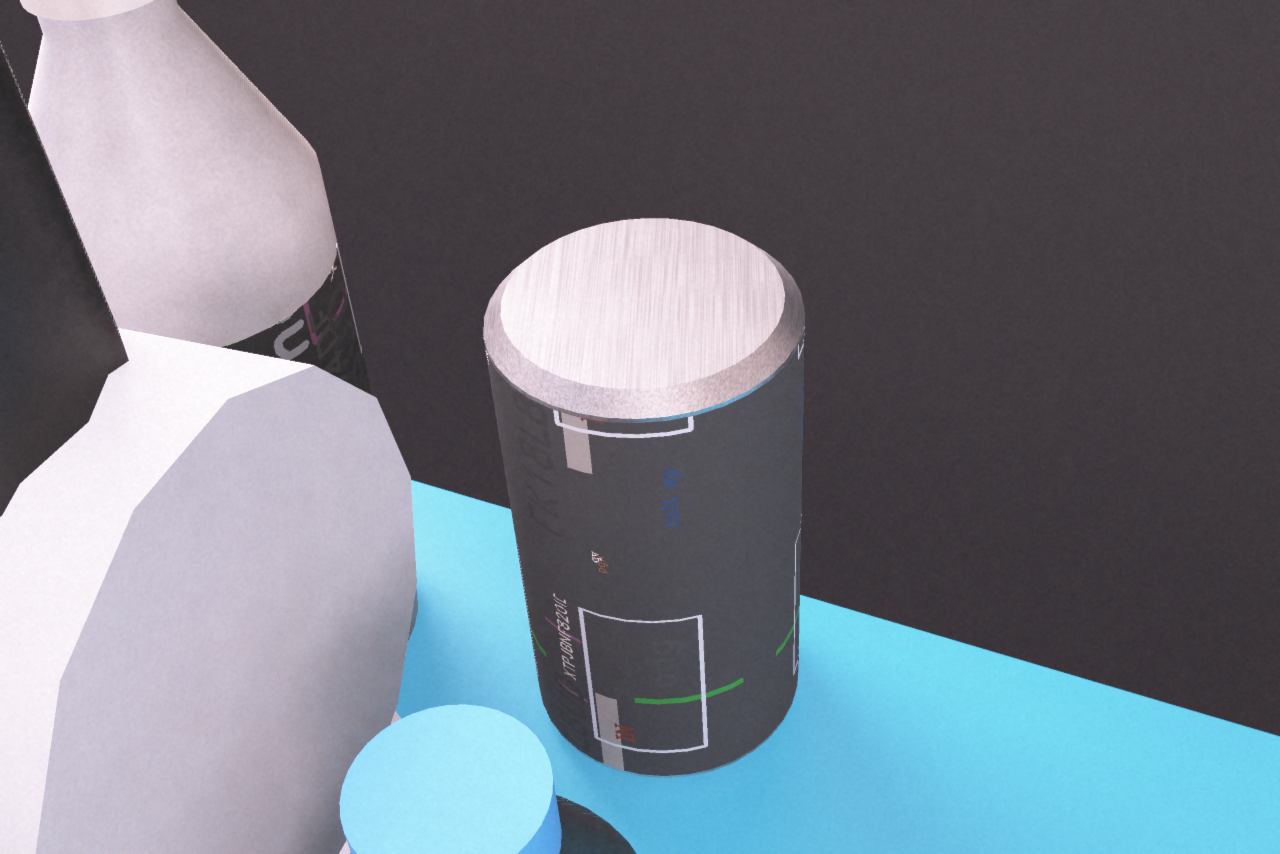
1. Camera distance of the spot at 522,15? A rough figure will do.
around 0.76 meters
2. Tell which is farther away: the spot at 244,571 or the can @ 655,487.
the can @ 655,487
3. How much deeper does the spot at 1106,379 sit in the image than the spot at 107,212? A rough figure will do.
around 0.45 meters
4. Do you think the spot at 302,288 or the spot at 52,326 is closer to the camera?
the spot at 52,326
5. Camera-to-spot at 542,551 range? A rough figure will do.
around 0.33 meters
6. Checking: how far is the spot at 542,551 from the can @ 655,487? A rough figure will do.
around 0.04 meters
